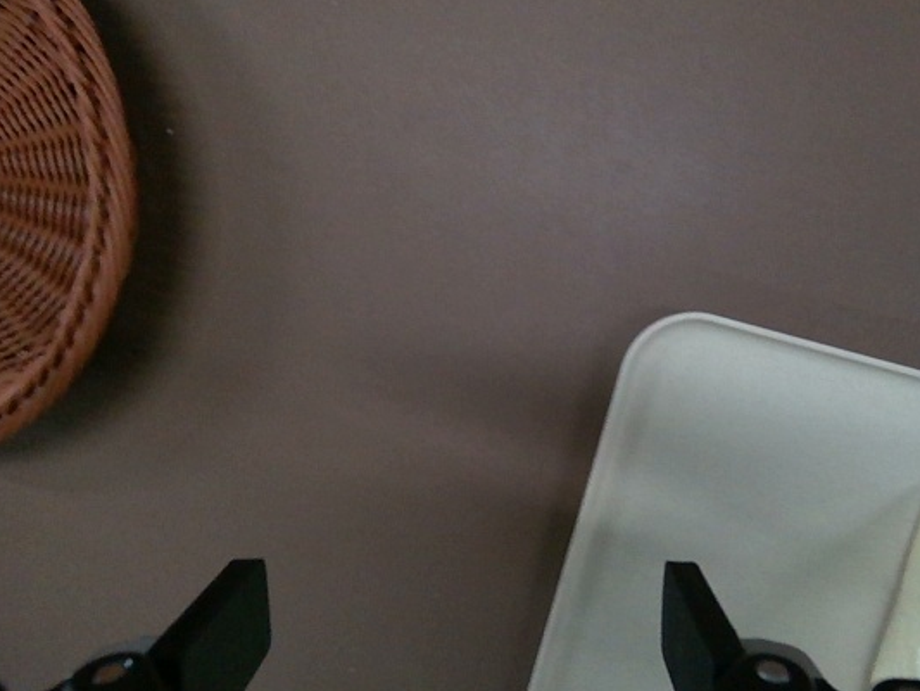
Operator: Gripper tips nearest to the reddish-brown wicker basket at pixel [31, 192] or the cream tray at pixel [741, 448]?
Robot: the cream tray
